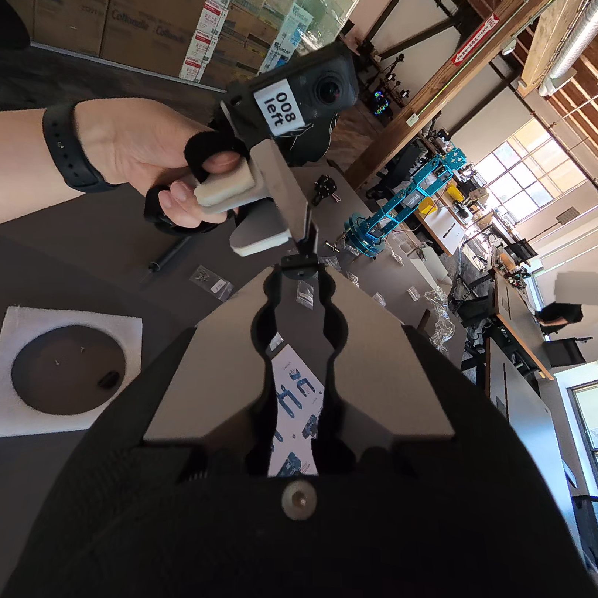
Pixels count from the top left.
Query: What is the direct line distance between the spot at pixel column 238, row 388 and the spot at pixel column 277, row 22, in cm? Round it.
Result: Estimated: 402 centimetres.
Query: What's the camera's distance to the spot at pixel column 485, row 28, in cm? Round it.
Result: 284 centimetres or so.
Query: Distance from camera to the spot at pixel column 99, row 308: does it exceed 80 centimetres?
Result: No
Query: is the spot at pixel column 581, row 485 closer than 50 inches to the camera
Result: No
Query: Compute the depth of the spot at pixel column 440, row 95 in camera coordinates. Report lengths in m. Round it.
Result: Estimated at 3.22 metres.
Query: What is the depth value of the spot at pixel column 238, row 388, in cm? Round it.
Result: Roughly 8 centimetres.
